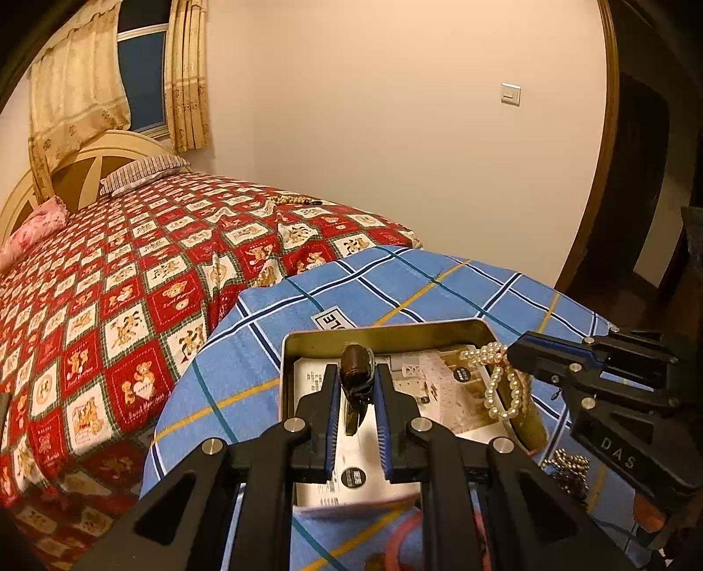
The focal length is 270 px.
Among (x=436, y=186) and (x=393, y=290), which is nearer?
(x=393, y=290)

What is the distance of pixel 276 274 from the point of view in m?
0.389

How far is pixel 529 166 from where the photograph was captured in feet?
2.898

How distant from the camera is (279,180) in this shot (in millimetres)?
1948

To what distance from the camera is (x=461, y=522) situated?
3.9cm

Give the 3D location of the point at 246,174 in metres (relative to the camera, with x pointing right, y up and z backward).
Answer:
(-0.961, 1.152, -2.090)

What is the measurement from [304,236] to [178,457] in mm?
397

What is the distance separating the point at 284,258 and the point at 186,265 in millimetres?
172

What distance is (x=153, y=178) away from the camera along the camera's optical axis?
1.172 m

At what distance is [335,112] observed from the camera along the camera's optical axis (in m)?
1.334

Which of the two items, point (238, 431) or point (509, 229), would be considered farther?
point (509, 229)

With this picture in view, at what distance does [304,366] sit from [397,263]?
0.696 ft

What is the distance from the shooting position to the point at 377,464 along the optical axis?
185mm

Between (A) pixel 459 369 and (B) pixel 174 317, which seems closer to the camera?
(A) pixel 459 369

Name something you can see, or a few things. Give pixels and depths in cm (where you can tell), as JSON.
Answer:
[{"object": "red patchwork quilt", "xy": [132, 281], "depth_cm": 35.6}, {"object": "light switch", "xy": [511, 93]}]

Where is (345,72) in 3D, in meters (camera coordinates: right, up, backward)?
(-0.049, 1.325, -1.136)

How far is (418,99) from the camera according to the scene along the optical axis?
1.021 meters

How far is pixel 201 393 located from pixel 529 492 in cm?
25.7
